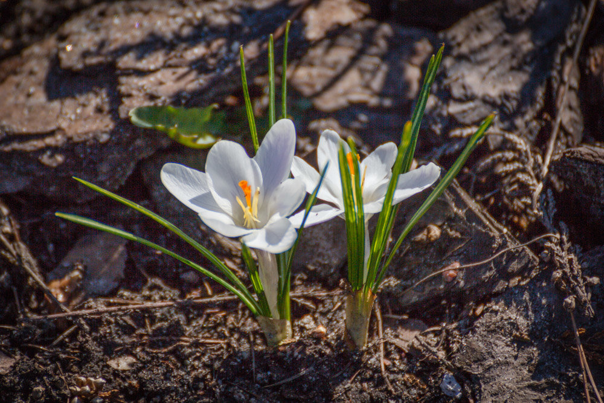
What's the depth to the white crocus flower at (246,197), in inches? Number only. 7.0
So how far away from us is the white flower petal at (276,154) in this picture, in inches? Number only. 7.1
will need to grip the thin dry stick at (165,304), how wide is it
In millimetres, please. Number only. 2
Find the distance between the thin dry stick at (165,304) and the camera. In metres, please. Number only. 0.216
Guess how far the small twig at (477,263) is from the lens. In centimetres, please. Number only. 21.4
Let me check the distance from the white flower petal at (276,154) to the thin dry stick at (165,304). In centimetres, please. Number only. 9.0
